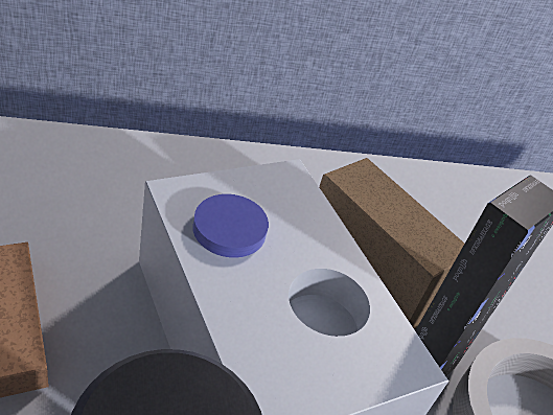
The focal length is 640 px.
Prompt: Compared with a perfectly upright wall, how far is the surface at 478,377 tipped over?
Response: about 90 degrees

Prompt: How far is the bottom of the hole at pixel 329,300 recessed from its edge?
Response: about 2.3 cm

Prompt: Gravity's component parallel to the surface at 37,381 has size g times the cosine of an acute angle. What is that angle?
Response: about 0 degrees

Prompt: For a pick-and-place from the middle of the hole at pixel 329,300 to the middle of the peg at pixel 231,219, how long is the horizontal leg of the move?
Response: about 6.8 cm

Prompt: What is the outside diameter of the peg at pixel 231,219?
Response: about 4.1 cm

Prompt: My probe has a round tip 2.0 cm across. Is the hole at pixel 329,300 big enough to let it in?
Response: yes

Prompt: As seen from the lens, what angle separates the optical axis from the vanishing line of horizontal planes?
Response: about 43 degrees

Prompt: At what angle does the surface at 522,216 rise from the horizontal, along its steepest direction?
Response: about 0 degrees

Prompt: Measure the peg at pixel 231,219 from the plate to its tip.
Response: about 0.8 cm

